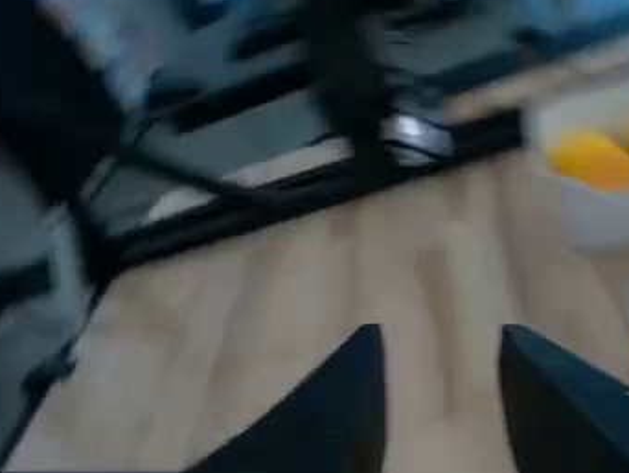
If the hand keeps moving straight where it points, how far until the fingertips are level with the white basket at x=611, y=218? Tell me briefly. Estimated 347 millimeters.
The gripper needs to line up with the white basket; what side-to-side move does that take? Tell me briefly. Something like 160 millimeters to the right.
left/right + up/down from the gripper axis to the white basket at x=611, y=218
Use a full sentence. The gripper should go 160 millimeters to the right and 86 millimeters down.
